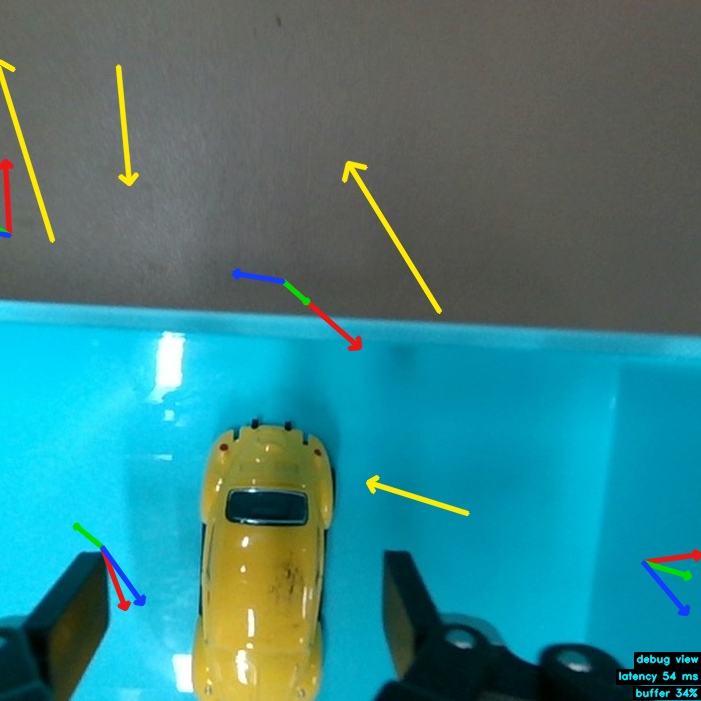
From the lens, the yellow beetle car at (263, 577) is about 0.16 m away.
